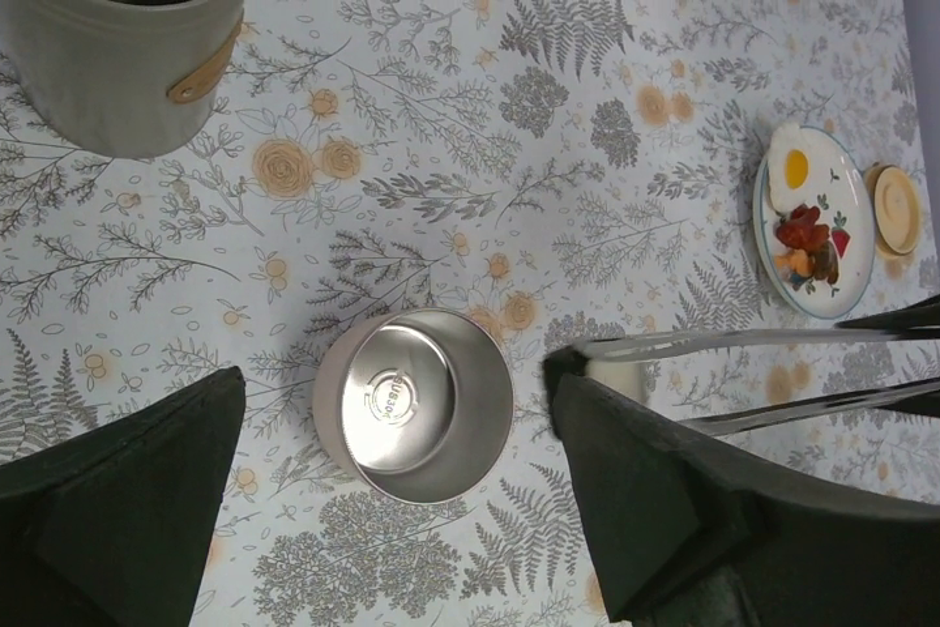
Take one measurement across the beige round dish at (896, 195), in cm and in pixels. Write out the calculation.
Real span ≈ 10.4 cm
Edge pixels: (892, 168), (903, 253)
Span in the image = √((903 − 892)² + (253 − 168)²) = 86 px
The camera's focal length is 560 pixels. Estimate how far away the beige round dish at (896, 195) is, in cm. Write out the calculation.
Distance from the camera = focal length × real span ÷ span in the image = 560 × 10.4 ÷ 86 = 67.7 cm
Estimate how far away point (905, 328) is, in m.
0.262
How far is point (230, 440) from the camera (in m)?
0.142
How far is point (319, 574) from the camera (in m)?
0.358
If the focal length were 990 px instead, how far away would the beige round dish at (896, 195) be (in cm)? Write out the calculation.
Distance from the camera = focal length × real span ÷ span in the image = 990 × 10.4 ÷ 86 = 119.7 cm
